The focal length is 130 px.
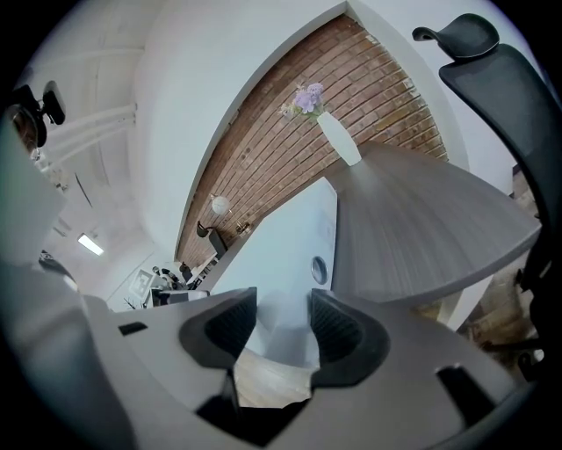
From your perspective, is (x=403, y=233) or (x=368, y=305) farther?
(x=403, y=233)

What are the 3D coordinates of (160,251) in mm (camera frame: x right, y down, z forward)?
(-4187, 862, 3533)

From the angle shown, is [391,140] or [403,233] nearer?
[403,233]

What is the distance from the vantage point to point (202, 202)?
141.4 cm

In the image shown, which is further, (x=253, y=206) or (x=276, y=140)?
(x=253, y=206)

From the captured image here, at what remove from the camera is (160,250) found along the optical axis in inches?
142.04

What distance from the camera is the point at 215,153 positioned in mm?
977

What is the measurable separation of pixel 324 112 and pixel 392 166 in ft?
1.01

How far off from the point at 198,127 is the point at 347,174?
104.5 centimetres

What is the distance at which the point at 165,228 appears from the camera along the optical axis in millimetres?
2149

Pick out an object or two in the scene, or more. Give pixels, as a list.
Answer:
- folder [282, 254]

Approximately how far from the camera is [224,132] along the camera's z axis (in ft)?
2.75

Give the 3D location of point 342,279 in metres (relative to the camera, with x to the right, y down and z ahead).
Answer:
(0.072, 0.064, 0.145)

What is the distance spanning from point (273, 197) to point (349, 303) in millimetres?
1020

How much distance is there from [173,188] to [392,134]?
2031mm

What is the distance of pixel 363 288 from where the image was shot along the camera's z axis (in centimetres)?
11.7

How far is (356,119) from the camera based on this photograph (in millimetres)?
555

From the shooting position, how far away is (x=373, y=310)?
2.48 inches
